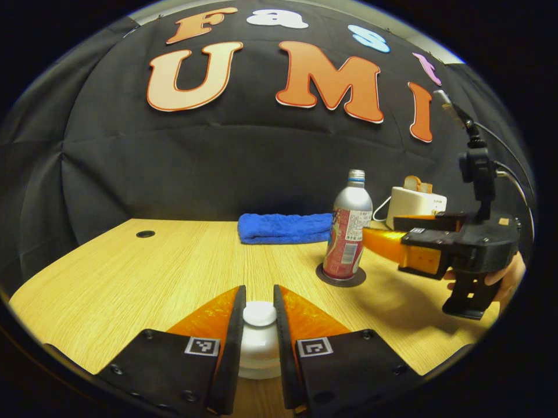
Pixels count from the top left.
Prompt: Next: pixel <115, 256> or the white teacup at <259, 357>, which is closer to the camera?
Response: white teacup at <259, 357>

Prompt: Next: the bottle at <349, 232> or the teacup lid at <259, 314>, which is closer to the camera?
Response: teacup lid

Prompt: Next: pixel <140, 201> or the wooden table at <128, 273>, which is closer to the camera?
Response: wooden table at <128, 273>

